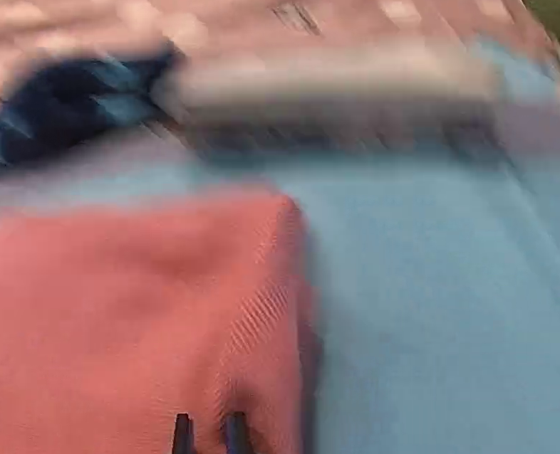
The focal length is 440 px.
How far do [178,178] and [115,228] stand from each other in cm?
9.7

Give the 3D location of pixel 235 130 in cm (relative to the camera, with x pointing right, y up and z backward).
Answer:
(-2.7, 6.3, -28.1)

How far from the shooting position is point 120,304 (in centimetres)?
15.9

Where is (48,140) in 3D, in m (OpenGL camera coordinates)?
(-0.201, 0.086, -0.349)

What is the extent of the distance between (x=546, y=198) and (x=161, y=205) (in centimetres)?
23.3

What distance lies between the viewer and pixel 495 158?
280 millimetres

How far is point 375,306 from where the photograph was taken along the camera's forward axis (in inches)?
6.97

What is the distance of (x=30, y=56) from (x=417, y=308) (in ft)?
3.27

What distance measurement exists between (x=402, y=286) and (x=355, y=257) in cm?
2.7

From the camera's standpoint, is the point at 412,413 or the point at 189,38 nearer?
the point at 412,413

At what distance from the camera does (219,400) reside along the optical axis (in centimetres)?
11.5

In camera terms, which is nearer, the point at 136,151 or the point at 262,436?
the point at 262,436

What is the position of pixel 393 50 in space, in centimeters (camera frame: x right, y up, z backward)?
(9.7, 14.9, -33.8)

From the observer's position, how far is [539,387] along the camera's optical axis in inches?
5.53

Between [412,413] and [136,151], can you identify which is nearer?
[412,413]

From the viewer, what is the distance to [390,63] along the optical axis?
29.6cm

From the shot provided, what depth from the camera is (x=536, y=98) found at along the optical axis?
1.338ft

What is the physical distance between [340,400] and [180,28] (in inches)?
29.48

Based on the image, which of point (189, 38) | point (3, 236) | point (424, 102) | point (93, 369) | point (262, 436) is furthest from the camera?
point (189, 38)

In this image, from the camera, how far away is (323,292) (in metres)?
0.19

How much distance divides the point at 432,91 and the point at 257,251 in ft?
0.57

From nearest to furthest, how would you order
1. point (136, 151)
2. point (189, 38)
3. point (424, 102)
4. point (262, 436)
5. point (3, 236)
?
point (262, 436) → point (3, 236) → point (424, 102) → point (136, 151) → point (189, 38)

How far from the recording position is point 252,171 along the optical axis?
0.27m
